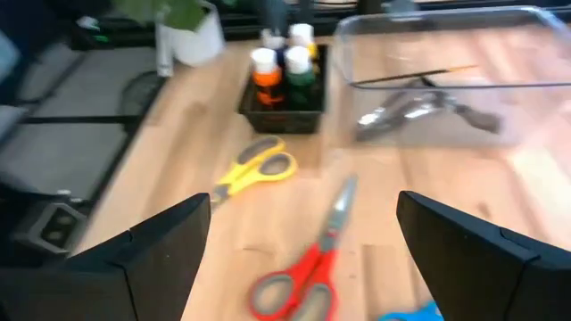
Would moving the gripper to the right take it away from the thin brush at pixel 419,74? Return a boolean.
False
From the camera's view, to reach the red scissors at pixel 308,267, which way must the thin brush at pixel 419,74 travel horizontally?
left
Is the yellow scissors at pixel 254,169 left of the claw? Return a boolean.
True
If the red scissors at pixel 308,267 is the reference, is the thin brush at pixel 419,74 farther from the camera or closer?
farther
